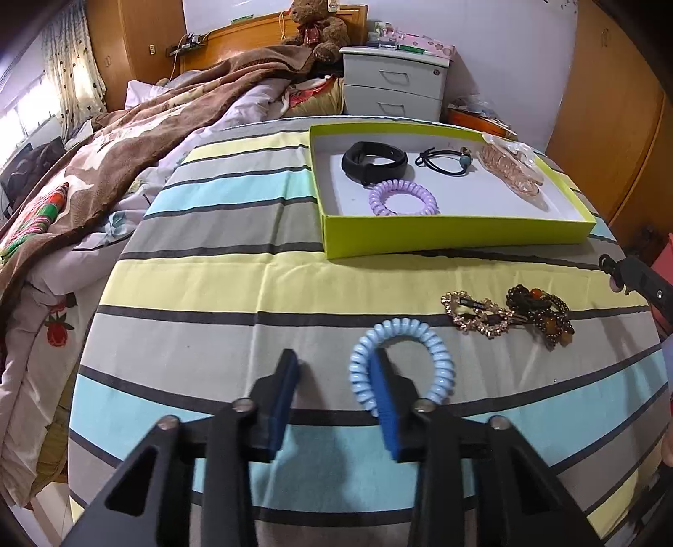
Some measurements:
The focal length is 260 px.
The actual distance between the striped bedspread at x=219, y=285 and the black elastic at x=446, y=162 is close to 25 cm.
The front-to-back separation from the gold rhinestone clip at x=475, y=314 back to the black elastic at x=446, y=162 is 9 cm.
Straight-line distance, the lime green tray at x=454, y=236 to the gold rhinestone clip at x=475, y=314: 5 cm.
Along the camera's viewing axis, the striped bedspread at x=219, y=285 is 15 cm out.
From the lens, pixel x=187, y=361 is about 13 cm away.
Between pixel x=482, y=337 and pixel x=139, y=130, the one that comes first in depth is pixel x=482, y=337.
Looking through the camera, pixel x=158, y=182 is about 37 cm away.
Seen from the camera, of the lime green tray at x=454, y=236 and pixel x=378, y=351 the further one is the lime green tray at x=454, y=236.
